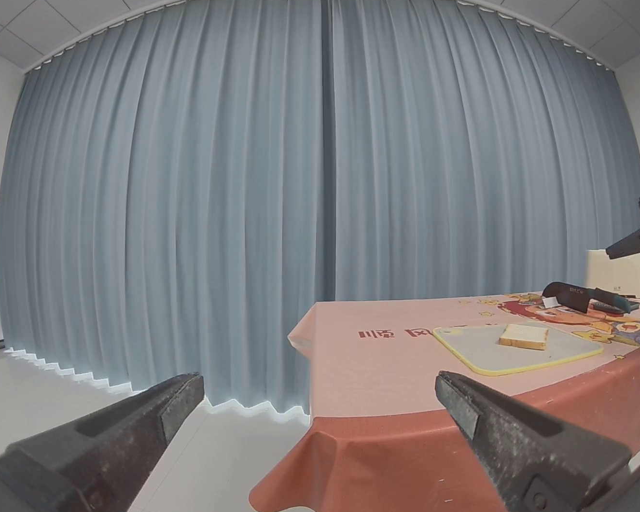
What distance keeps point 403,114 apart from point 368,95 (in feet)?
0.723

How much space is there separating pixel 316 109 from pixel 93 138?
4.955 feet

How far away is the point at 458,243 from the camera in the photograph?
1.257 metres

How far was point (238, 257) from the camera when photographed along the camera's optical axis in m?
1.261

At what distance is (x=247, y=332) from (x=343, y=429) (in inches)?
46.84

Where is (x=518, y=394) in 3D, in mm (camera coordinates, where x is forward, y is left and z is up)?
(205, -213, -148)

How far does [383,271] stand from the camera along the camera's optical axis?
126.1 cm

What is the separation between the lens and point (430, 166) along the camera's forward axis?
1259mm

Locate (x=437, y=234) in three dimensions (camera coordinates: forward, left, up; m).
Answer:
(1.266, -0.628, 0.115)

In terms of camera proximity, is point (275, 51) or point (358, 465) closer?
point (358, 465)

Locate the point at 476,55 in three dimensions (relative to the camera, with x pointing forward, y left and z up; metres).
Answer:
(1.223, -1.062, 1.327)

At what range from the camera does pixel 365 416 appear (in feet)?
0.682

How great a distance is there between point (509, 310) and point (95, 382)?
2.316m

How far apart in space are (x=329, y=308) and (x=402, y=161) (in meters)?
0.977

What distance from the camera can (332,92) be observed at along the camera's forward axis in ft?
4.053

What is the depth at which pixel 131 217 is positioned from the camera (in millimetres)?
1238

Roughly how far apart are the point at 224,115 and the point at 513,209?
5.765 ft

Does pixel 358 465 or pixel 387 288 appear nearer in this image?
pixel 358 465

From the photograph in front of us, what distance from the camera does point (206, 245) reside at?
1.249 meters

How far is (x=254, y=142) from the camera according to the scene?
1.246m
